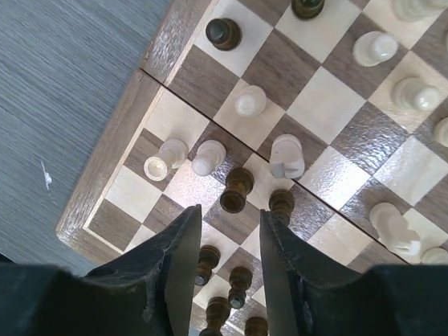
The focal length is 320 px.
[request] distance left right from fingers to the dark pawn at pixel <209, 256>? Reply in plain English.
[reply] Measured left/right from the fingertips, the dark pawn at pixel <209, 256> sits 0.013 m left.
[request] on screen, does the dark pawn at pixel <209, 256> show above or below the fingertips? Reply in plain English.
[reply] The dark pawn at pixel <209, 256> appears below the fingertips in the image.
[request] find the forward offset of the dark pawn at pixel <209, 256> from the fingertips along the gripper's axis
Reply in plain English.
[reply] Moving straight along its axis, the tool tip reaches the level of the dark pawn at pixel <209, 256> after 0.010 m.
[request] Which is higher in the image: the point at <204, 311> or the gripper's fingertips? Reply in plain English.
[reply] In the image, the gripper's fingertips appear higher than the point at <204, 311>.
